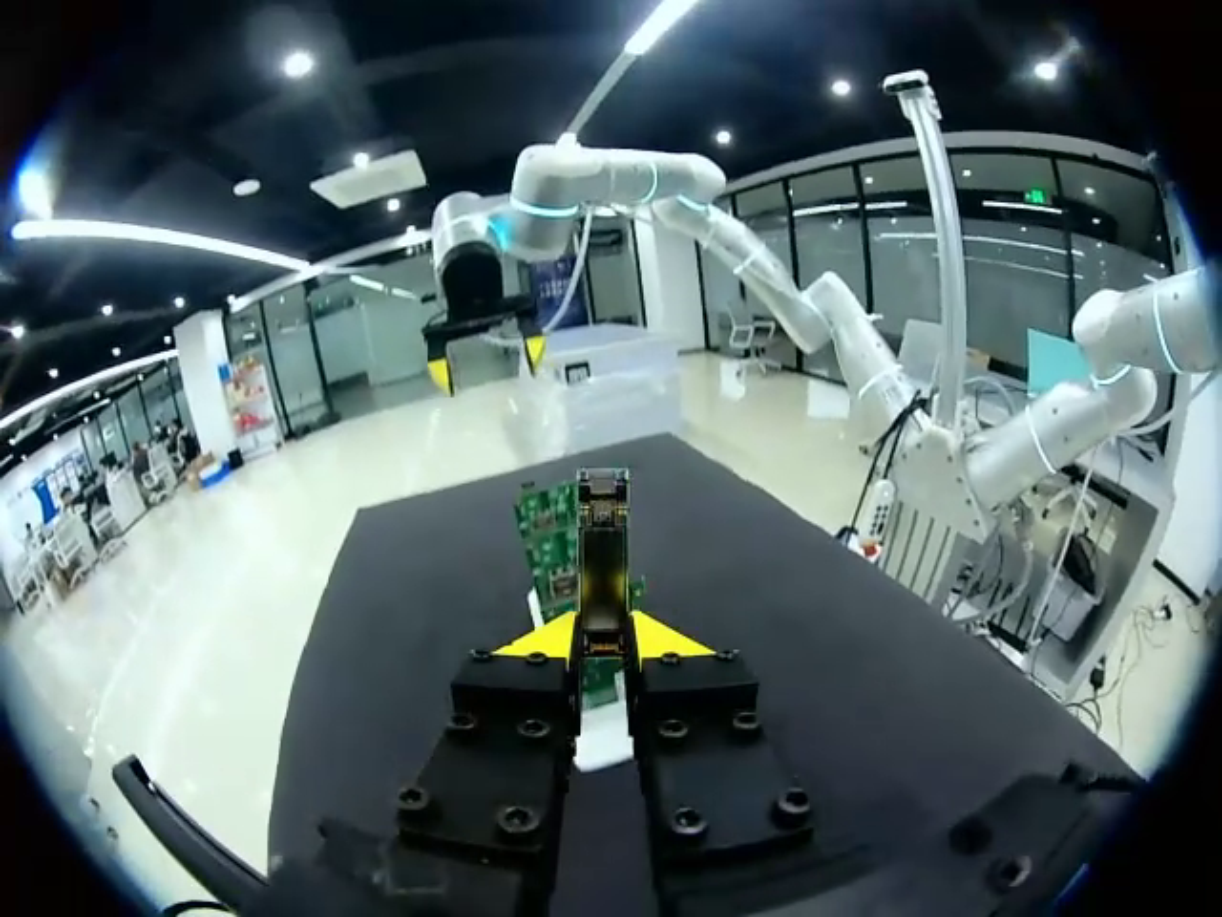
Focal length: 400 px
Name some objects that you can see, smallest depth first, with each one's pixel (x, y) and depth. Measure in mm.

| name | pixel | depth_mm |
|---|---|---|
| green circuit board | [547, 520] | 364 |
| white office chair | [749, 339] | 4976 |

